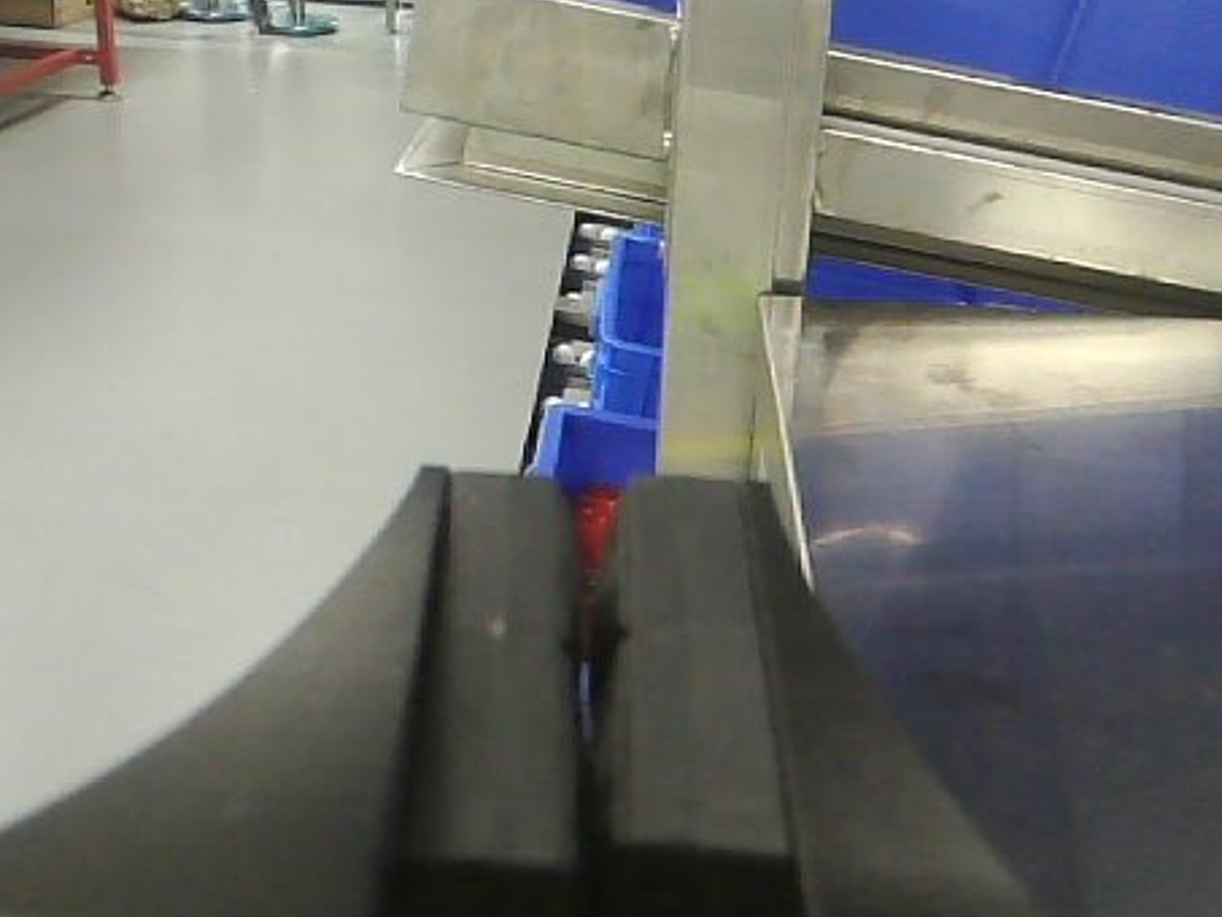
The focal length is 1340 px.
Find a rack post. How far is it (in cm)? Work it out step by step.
Location: (759, 93)
Edges: (674, 73), (822, 83)
Apparent size = √((822 − 674)² + (83 − 73)²) = 148 px
Actual size ≈ 6.3 cm
Distance = focal length × actual size / apparent size = 1340 × 6.3 / 148 = 57.0 cm
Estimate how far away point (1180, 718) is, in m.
0.311
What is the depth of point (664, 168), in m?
0.624
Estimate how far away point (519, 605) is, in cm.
9.7
